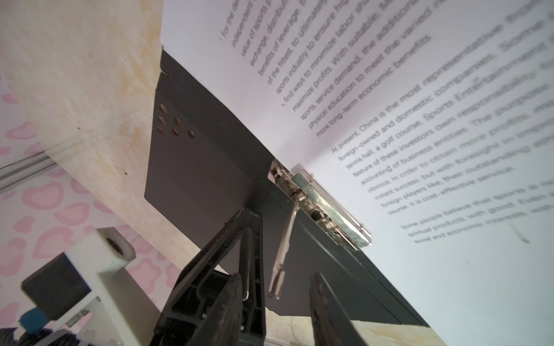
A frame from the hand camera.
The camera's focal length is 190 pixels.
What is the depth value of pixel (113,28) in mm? 144 millimeters
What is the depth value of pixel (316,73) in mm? 98 millimeters
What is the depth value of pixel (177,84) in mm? 147 millimeters
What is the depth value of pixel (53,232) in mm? 476 millimeters
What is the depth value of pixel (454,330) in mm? 160 millimeters
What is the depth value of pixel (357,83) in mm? 92 millimeters
